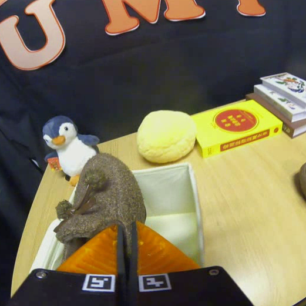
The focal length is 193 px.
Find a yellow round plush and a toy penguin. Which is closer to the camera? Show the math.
Yellow round plush: at (165, 136), depth ≈ 46.3 cm
Toy penguin: at (68, 147), depth ≈ 53.1 cm
Compare the depths: 46.3 < 53.1
Closer: yellow round plush
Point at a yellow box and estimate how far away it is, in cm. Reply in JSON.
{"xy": [235, 127], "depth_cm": 49.0}
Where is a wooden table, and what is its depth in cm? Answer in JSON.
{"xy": [263, 243], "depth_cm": 23.0}
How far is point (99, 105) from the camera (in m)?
0.739
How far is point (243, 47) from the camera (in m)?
0.561
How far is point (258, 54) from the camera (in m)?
0.569
